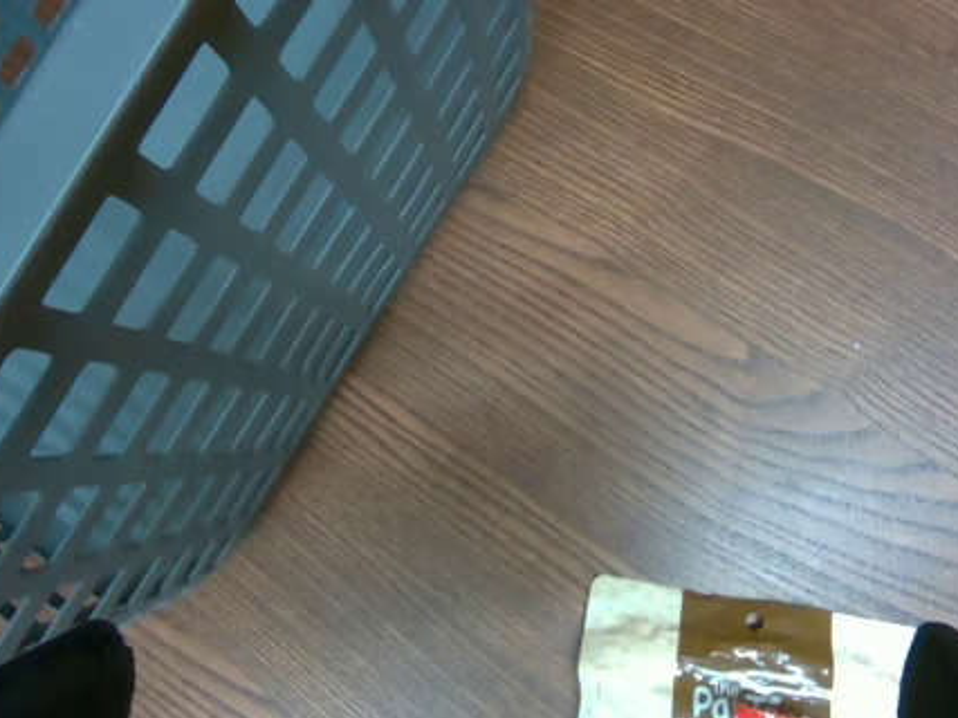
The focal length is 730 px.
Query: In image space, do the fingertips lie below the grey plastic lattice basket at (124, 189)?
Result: yes
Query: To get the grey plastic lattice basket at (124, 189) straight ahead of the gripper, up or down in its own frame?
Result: up
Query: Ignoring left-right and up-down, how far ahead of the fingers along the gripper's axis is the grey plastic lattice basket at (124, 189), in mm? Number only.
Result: 76
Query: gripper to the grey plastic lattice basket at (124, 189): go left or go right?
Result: left
